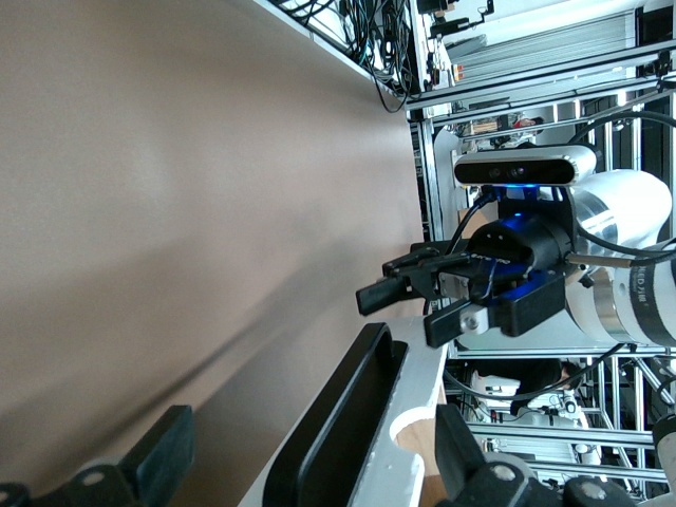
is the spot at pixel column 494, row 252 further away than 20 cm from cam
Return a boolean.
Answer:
true
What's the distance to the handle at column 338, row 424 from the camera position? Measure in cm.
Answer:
20.3
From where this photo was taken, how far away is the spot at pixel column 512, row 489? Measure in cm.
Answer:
9.7
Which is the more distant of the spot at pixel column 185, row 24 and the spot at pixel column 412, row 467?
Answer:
spot at pixel column 185, row 24
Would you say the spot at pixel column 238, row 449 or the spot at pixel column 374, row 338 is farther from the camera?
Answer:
spot at pixel column 238, row 449
